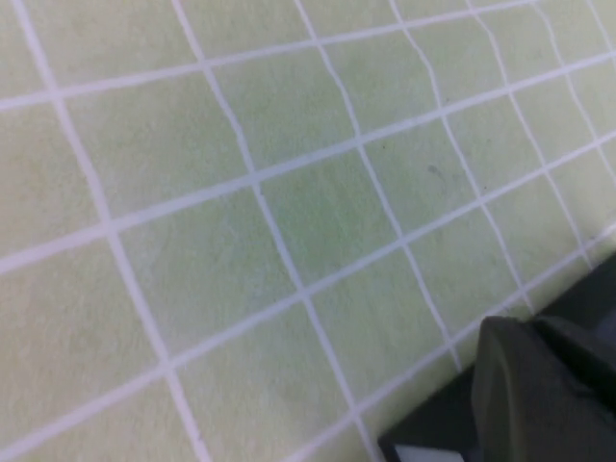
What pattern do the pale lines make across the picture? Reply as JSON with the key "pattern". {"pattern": "grid"}
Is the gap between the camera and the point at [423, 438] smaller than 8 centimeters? no
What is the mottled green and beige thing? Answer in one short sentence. It is a flat surface that looks tiled.
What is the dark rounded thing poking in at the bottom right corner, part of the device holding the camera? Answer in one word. Gripper
